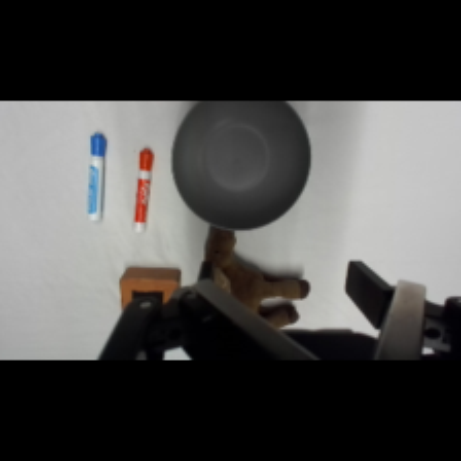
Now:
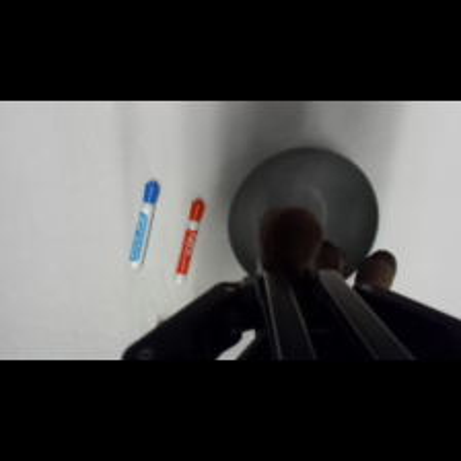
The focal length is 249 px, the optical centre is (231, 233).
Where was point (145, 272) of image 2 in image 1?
[105, 224]
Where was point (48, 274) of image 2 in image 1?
[11, 233]
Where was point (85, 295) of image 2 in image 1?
[52, 250]
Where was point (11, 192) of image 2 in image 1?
out of view
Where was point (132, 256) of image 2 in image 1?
[90, 208]
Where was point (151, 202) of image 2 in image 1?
[99, 155]
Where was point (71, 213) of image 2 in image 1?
[21, 171]
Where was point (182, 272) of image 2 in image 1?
[140, 221]
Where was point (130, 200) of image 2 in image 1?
[79, 154]
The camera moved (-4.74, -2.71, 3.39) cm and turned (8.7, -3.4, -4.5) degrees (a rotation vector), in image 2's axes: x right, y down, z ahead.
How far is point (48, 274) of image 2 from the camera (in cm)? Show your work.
In image 1: (11, 233)
Lens distortion: small
With the camera's turn undone = (11, 233) rotated by (-8.7, 3.4, 4.5) degrees = (34, 254)
Parallax in y = 254 − 274 = -20 px
Pixels from centre = 254 − 233 = 21 px
Depth = (focal length × move down − pixels from centre × move ahead) ÷ parallax = (249 × (-2.71) − 21 × 3.39) ÷ (-20) = (-674.79 − 71.19) ÷ (-20) = -745.98 ÷ (-20) = 37.3 cm
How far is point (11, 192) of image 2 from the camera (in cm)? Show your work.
In image 1: out of view, so can't triangulate
Depth by eye ≈ 34.5 cm
